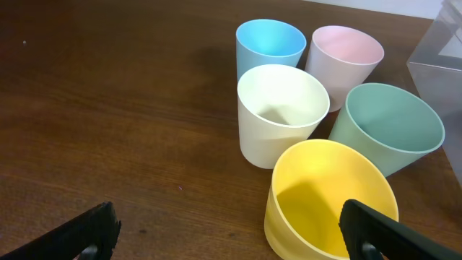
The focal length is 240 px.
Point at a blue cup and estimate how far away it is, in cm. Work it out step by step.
Position in the image: (270, 40)
Edge pixels: (237, 51), (304, 36)
Apparent size = √((304 - 237)² + (51 - 36)²) = 69 px
Real size ≈ 7.7 cm
Depth = focal length × real size / apparent size = 240 × 7.7 / 69 = 26.8 cm
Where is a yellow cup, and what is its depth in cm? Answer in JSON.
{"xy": [325, 174], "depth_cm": 18.4}
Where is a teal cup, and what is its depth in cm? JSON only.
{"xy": [388, 126], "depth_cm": 23.1}
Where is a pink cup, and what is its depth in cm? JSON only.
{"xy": [342, 48], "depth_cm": 28.5}
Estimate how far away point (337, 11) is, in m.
0.505
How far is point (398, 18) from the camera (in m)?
0.503
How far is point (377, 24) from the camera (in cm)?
47.6
